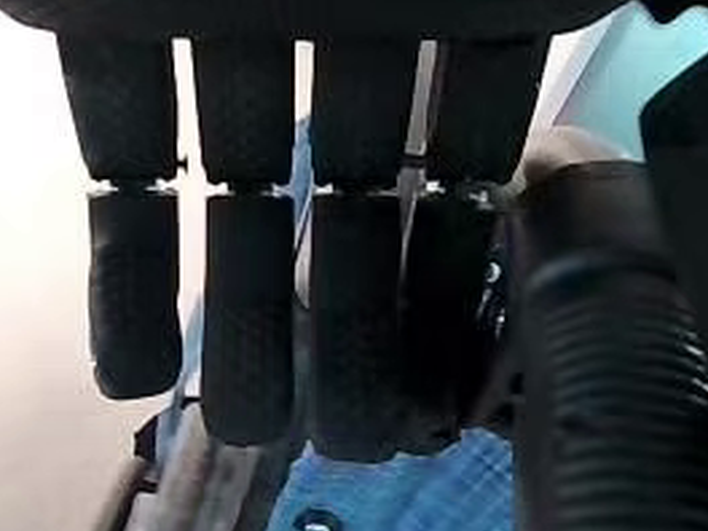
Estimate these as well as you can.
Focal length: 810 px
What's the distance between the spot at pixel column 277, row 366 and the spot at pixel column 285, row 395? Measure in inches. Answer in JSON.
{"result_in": 0.2}
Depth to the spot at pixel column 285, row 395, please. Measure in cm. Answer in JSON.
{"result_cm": 12.2}
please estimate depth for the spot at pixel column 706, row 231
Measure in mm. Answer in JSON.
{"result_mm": 71}
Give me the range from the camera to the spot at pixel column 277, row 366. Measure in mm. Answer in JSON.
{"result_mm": 121}
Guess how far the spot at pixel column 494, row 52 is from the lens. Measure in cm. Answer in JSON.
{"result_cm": 9.5}
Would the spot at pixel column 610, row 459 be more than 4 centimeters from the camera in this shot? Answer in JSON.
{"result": true}
